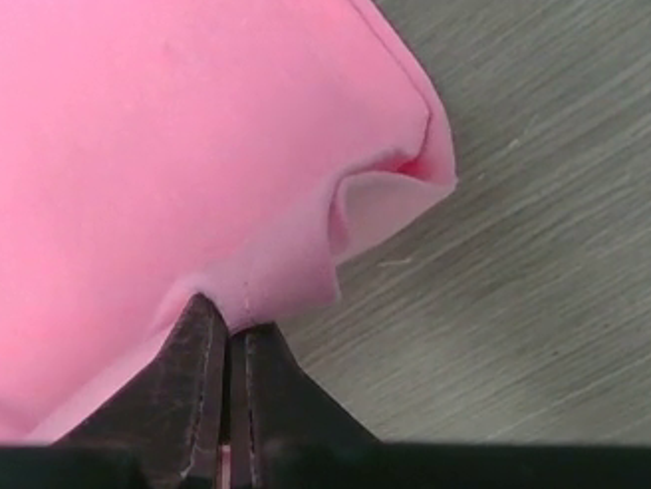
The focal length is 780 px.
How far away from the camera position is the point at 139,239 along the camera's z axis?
325 millimetres

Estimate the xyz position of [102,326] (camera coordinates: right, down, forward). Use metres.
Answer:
(-0.098, 0.036, 0.333)

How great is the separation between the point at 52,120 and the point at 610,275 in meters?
0.234

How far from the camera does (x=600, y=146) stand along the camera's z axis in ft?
0.883

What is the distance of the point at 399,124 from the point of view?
0.287 metres

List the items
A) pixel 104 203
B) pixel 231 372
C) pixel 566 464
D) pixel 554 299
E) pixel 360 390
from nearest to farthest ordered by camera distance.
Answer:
pixel 566 464
pixel 231 372
pixel 554 299
pixel 360 390
pixel 104 203

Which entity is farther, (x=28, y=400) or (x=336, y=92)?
(x=28, y=400)

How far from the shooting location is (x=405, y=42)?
28.6 cm

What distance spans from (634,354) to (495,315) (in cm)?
4.6

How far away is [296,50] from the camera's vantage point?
0.979 feet

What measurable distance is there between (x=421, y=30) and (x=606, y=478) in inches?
10.40

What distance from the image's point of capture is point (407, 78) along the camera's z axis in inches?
11.24

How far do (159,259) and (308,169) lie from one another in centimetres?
7.6

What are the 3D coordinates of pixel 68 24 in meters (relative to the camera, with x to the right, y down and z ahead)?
(-0.113, -0.096, 0.329)

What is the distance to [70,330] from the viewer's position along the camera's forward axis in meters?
0.339

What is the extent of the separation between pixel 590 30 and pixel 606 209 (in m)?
0.060

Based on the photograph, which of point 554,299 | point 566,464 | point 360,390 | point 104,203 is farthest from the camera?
point 104,203

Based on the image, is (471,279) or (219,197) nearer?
(471,279)

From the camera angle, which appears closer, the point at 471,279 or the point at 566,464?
the point at 566,464

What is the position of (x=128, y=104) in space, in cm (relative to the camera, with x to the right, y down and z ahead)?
(-8.4, -6.0, 32.2)

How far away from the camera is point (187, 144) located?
31.5 cm

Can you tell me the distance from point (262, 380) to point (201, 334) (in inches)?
0.84

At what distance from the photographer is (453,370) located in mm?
288
